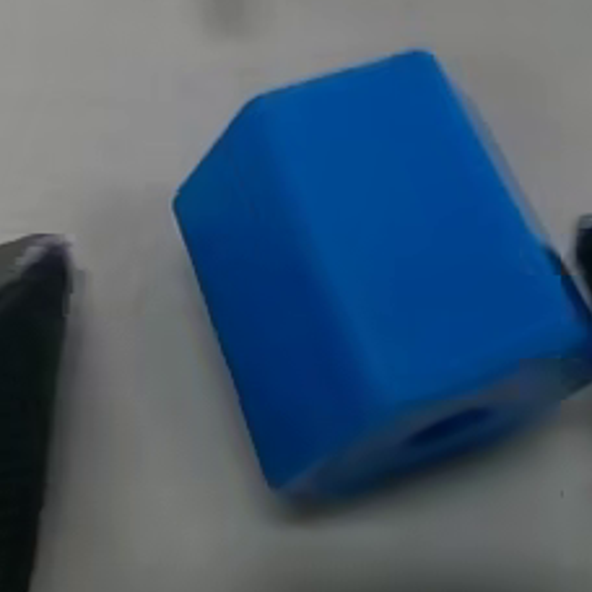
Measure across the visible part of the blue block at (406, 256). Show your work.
Actual size: about 2.9 cm
Edges: (217, 329), (527, 210)
Size in pixels = sqrt((527 - 217)^2 + (329 - 210)^2) = 332 px
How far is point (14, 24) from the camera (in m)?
0.12
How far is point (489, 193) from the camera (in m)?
0.09
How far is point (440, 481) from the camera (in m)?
0.10
